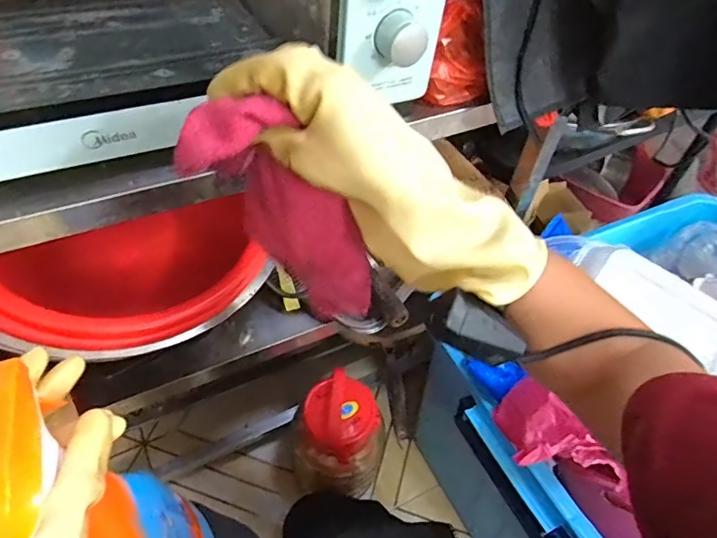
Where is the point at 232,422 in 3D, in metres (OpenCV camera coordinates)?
(-0.252, 0.305, 0.987)

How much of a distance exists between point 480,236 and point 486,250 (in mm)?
10

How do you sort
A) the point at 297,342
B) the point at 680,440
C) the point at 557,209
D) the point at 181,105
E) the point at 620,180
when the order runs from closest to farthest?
the point at 680,440, the point at 181,105, the point at 297,342, the point at 557,209, the point at 620,180

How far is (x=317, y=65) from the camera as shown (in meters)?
0.30

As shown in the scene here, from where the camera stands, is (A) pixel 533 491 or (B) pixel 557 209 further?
(B) pixel 557 209

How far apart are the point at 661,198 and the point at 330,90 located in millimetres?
1286

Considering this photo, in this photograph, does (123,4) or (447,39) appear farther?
(123,4)

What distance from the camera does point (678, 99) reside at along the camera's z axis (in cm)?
51.6

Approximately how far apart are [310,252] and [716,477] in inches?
10.65

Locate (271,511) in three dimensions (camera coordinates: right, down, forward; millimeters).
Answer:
(-155, 428, 880)

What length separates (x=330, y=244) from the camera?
373 mm

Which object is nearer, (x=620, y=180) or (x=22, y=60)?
(x=22, y=60)

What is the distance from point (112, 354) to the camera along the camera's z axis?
48.5 cm

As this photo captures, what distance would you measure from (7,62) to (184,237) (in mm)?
245

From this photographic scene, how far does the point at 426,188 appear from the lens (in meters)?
0.33

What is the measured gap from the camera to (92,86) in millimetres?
468

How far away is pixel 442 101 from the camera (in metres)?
0.55

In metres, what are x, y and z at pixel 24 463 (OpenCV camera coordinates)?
(-0.165, 0.095, 0.240)

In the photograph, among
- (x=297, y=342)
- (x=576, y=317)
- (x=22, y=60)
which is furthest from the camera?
(x=297, y=342)

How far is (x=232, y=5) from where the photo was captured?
610mm

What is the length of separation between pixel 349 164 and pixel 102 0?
445 mm

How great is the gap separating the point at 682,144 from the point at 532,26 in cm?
90.7

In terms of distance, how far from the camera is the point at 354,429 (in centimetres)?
75.1
